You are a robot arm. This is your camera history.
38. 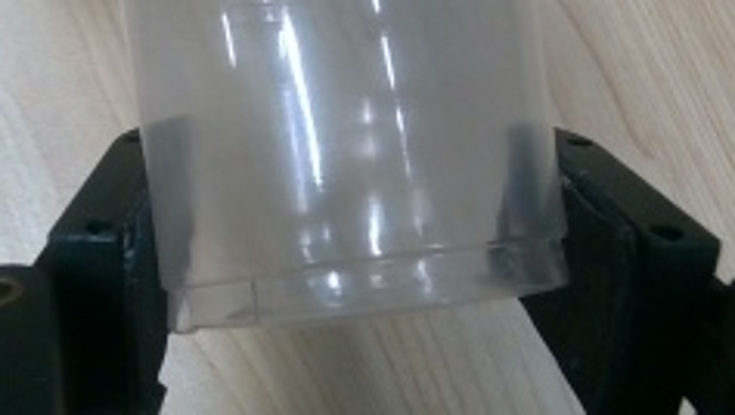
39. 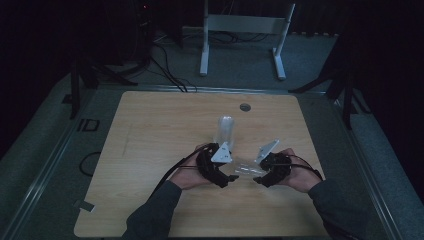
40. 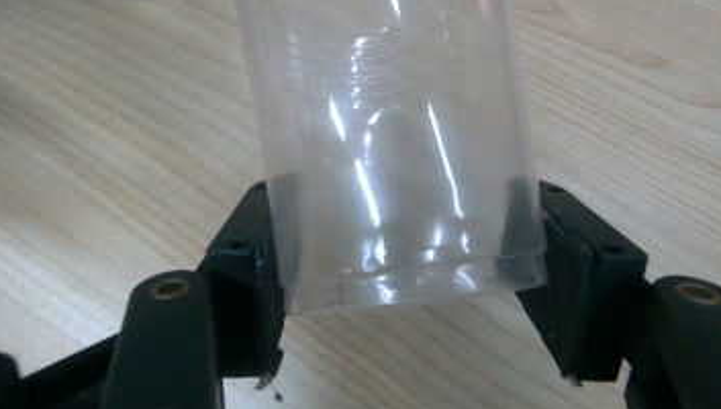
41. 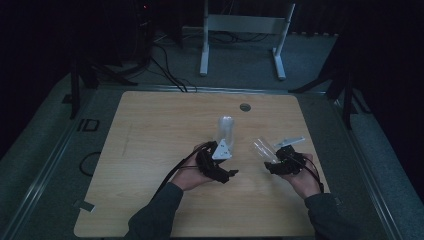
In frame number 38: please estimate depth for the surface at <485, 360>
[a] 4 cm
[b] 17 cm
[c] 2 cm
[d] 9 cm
b
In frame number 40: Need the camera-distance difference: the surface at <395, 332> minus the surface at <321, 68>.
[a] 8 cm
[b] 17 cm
a
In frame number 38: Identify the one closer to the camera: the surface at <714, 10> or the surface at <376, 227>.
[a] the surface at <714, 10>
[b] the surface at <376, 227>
b
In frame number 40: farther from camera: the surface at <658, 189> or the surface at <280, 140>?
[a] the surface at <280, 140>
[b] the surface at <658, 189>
b
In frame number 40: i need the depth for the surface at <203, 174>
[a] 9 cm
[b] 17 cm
b
